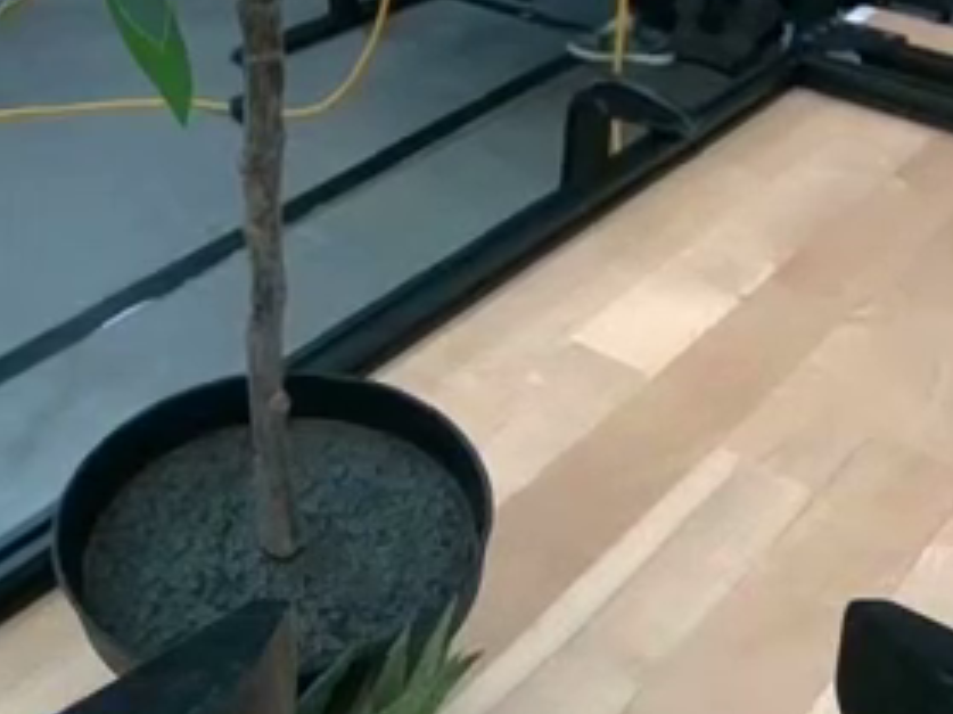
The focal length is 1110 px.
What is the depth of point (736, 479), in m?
0.464
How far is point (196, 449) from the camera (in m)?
0.347
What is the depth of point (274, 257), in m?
0.257
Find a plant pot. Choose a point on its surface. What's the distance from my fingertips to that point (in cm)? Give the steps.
Where the fingertips would meet: at (543, 658), depth ≈ 11.0 cm
Plant pot: at (162, 565), depth ≈ 31.2 cm
Ahead = object depth − fingertip depth = 31.2 − 11.0 = 20.2 cm
Right of the fingertips ≈ -8.9 cm
Down from the fingertips ≈ 0.9 cm
Total distance = √(ahead² + right² + down²) = √(20.2² + (-8.9)² + 0.9²) = 22.1 cm
